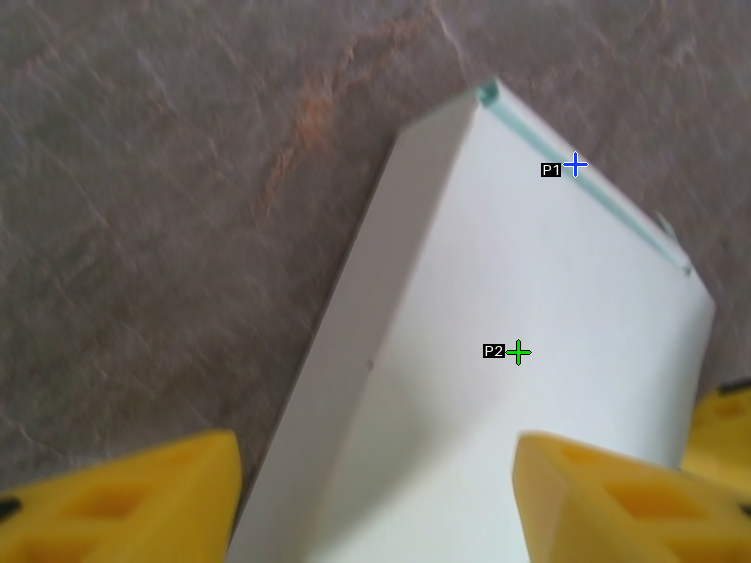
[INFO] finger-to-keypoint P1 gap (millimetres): 91
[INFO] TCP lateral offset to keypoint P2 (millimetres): 36 to the right
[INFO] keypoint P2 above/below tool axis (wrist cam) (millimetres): 6 up
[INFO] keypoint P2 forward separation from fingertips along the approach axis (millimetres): 28
